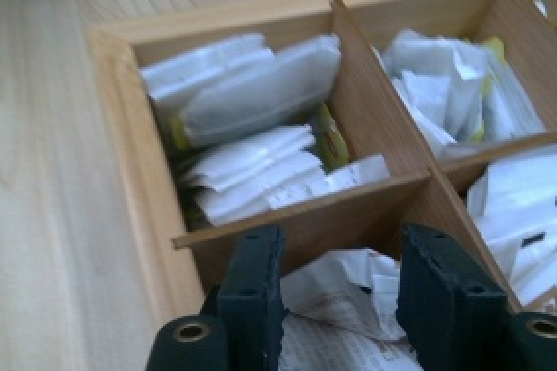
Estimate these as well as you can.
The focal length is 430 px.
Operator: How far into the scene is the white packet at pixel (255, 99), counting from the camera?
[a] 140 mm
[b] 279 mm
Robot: a
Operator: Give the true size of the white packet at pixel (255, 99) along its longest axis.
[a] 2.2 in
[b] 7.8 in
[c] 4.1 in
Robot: a
